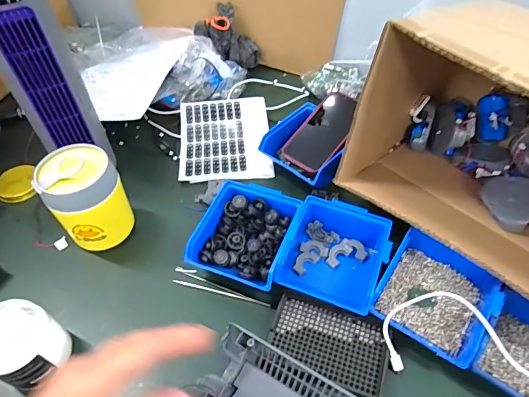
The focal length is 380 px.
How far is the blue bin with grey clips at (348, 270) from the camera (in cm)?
48.6
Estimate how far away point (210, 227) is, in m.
0.477
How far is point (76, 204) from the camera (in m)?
0.470
